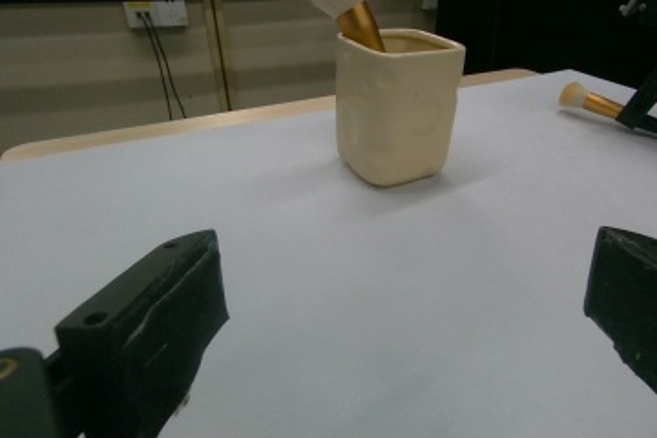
A grasp on the beige cup at pixel (396, 104) requires a jaw opening of about 3.8 in.
The range from the camera to the beige cup at pixel (396, 104) is 11.3 in.
